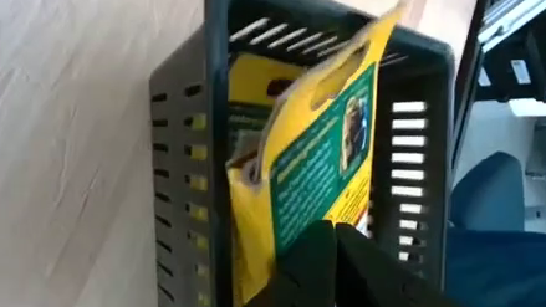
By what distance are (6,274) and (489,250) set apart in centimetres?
80.5

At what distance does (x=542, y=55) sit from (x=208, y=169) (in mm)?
486

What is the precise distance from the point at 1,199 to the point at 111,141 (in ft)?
0.117

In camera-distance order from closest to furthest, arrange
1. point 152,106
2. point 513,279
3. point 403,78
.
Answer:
point 152,106, point 403,78, point 513,279

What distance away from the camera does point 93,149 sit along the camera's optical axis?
134 millimetres

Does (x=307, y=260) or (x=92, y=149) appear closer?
(x=307, y=260)

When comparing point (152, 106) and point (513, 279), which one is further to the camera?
point (513, 279)

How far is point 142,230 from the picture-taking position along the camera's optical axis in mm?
147

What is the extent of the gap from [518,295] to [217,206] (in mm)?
766

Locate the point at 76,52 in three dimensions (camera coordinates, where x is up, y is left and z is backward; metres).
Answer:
(0.031, 0.062, -0.130)

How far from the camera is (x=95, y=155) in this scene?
135 millimetres

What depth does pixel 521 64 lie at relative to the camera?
1.484 feet

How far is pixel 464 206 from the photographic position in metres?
1.118

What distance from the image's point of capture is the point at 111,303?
139mm

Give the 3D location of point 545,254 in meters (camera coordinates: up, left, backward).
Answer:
(-0.178, -0.482, -0.680)

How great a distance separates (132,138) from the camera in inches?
5.65

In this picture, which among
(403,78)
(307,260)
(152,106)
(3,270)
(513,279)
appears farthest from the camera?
(513,279)

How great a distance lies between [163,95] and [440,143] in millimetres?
116

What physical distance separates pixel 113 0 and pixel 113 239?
0.080m

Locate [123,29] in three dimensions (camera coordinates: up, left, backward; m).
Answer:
(0.042, 0.051, -0.140)

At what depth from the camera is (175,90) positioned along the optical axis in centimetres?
11.5

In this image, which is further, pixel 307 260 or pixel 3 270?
pixel 3 270

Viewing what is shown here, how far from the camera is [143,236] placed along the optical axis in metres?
0.147
